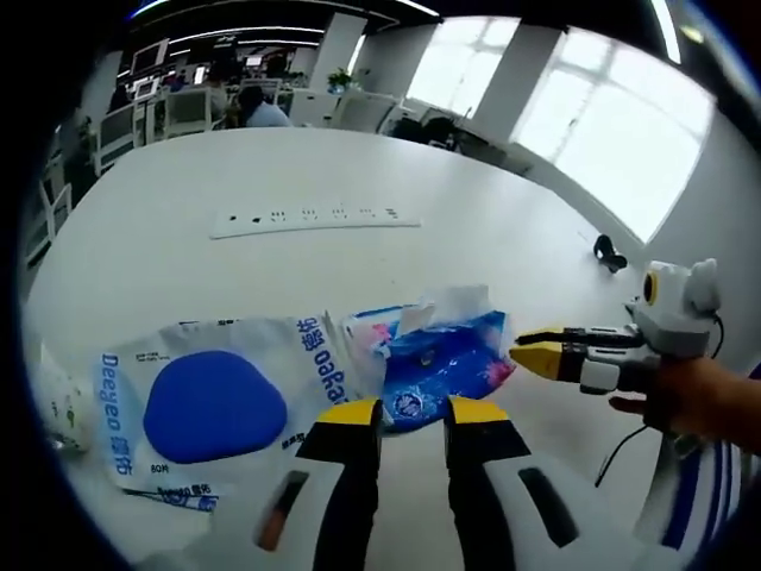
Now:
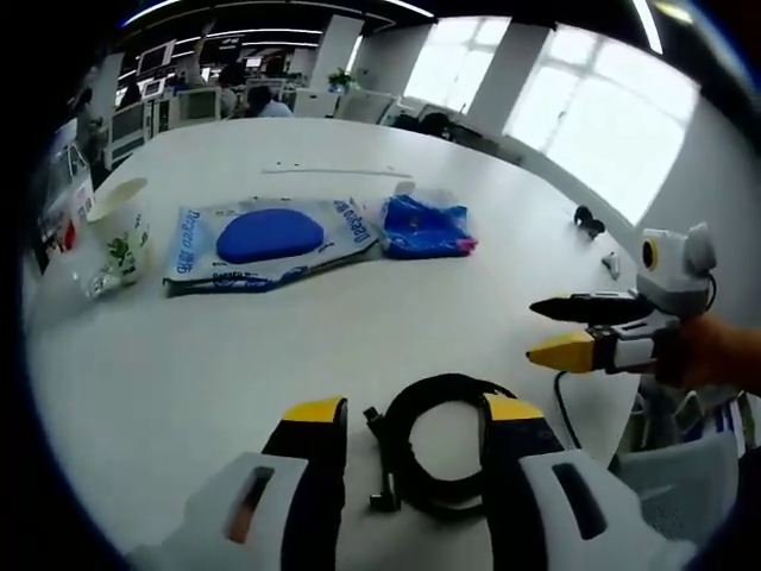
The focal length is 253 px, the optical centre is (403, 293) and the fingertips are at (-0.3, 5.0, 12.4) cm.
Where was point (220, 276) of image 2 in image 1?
[166, 491]
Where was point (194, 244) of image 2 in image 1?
[122, 421]
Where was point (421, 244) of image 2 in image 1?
[438, 397]
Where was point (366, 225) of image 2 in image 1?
[351, 381]
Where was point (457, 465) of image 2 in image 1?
out of view
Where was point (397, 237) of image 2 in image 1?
[403, 396]
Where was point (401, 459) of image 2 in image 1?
out of view
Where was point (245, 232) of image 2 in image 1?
[177, 408]
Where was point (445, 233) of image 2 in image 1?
[473, 357]
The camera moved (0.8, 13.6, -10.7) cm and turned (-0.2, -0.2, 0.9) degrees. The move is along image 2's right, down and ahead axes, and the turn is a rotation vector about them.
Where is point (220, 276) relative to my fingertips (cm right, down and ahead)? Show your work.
In image 1: (166, 491)
Lens distortion: too large to triangulate
Estimated depth ≈ 16.8 cm
Right of the camera ≈ -15.1 cm
Down from the camera ≈ -1.4 cm
Offset = (right, down, depth) - fingertips = (-15.1, -1.4, 16.8) - (-0.3, 5.0, 12.4) = (-14.8, -6.4, 4.4) cm
If I closed now, would that point be between the fingertips? no
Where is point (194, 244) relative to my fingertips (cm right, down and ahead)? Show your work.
In image 1: (122, 421)
Lens distortion: too large to triangulate
Estimated depth ≈ 17.6 cm
Right of the camera ≈ -20.0 cm
Down from the camera ≈ -4.7 cm
Offset = (right, down, depth) - fingertips = (-20.0, -4.7, 17.6) - (-0.3, 5.0, 12.4) = (-19.7, -9.7, 5.2) cm
If I closed now, would that point be between the fingertips? no
